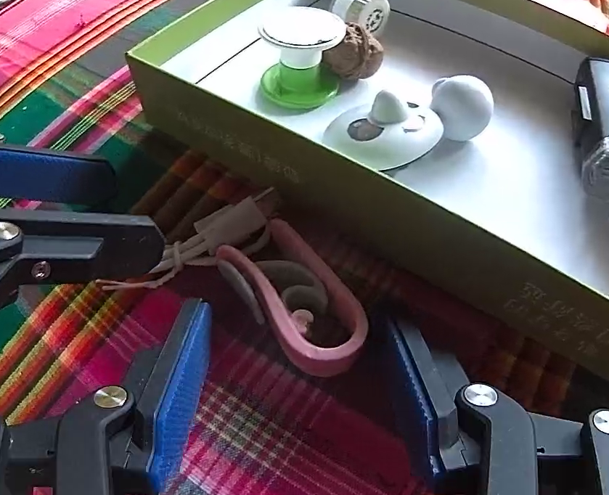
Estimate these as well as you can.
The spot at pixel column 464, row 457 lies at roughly 7.1 cm from the camera.
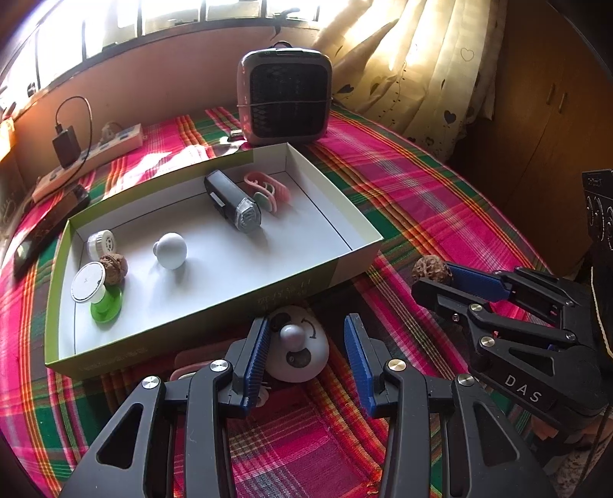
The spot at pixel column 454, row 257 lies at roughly 19.5 cm from the camera.
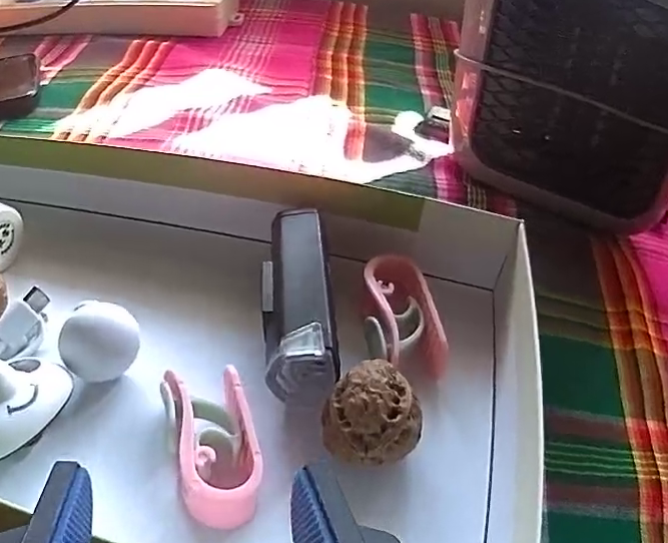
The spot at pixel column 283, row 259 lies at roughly 20.1 cm from the camera.
